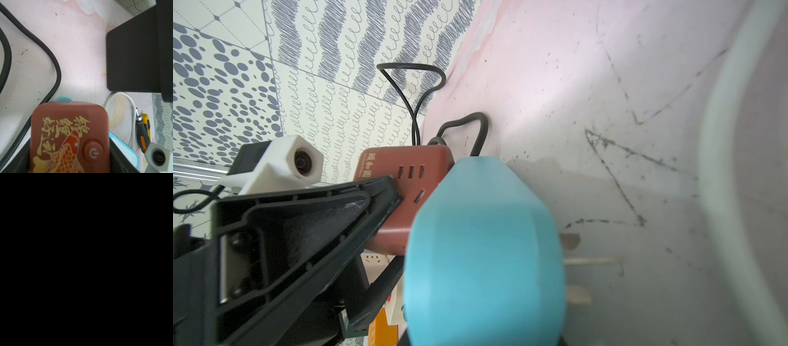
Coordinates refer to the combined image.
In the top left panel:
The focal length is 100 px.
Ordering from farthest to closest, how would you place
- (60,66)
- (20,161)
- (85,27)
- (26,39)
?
1. (85,27)
2. (60,66)
3. (26,39)
4. (20,161)

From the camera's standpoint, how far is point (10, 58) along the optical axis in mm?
92

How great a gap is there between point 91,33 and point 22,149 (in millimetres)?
223

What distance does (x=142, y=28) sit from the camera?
194 millimetres

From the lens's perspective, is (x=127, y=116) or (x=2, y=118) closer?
(x=2, y=118)

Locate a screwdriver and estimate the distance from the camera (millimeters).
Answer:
(142, 135), 350 millimeters

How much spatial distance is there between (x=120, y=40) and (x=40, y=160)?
238mm

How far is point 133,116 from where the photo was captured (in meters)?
0.338

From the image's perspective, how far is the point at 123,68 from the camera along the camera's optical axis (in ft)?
0.721

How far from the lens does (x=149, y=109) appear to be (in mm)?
488

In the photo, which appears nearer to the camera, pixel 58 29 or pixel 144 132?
pixel 58 29

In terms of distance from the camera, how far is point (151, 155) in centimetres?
17.7

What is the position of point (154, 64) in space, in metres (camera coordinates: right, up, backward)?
(0.108, 0.034, -0.179)

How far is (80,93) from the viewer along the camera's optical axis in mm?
185

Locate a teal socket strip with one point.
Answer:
(125, 150)

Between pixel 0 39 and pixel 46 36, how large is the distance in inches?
2.53

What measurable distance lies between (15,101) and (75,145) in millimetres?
89

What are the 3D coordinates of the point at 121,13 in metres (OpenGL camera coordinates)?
(0.109, 0.218, -0.331)

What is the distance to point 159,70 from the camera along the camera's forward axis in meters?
0.175

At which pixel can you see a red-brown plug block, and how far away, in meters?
[69,135], 0.063 meters
